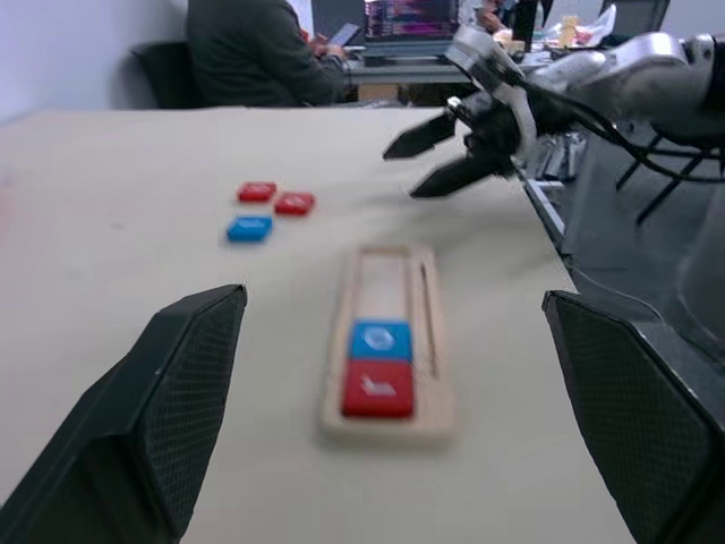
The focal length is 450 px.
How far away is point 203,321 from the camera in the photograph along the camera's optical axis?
76mm

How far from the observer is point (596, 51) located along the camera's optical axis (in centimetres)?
36.8

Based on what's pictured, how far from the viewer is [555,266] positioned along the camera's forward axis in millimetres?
310

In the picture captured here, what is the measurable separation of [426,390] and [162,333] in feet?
0.52

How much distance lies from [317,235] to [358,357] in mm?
154

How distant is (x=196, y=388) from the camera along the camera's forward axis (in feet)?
0.24

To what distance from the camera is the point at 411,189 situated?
1.361 feet

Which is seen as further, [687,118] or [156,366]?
[687,118]

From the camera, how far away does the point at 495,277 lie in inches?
11.79

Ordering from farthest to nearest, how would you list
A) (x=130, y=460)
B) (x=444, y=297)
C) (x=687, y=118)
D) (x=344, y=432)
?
1. (x=687, y=118)
2. (x=444, y=297)
3. (x=344, y=432)
4. (x=130, y=460)

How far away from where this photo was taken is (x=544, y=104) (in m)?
0.35

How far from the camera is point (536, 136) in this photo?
14.24 inches

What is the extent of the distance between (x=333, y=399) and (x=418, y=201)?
0.773 feet

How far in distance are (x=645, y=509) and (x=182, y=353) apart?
74 mm

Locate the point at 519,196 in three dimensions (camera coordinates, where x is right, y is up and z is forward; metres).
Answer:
(0.139, 0.069, 0.395)

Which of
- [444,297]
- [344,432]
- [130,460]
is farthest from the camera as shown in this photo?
[444,297]

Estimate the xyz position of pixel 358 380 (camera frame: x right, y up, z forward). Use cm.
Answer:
(-0.2, -5.0, 20.9)

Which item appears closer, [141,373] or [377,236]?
[141,373]

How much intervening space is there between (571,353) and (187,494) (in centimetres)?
7.5

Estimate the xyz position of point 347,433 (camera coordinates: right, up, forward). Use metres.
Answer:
(-0.007, -0.071, 0.199)

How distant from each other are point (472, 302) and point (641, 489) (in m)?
0.21

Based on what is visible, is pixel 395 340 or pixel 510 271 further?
pixel 510 271

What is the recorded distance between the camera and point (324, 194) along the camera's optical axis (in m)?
0.42
